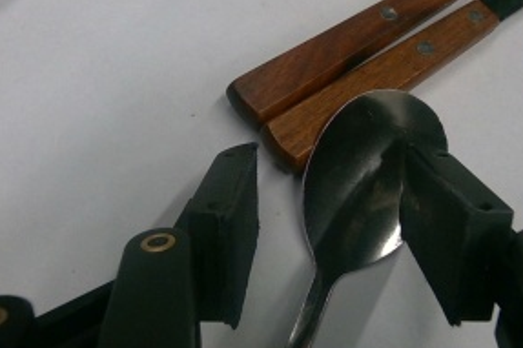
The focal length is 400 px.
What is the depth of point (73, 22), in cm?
13.0
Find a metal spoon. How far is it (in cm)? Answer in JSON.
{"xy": [352, 179], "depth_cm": 9.4}
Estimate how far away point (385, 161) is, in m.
0.095
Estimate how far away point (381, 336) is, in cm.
10.2
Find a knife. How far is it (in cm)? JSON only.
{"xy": [398, 70], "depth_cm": 12.4}
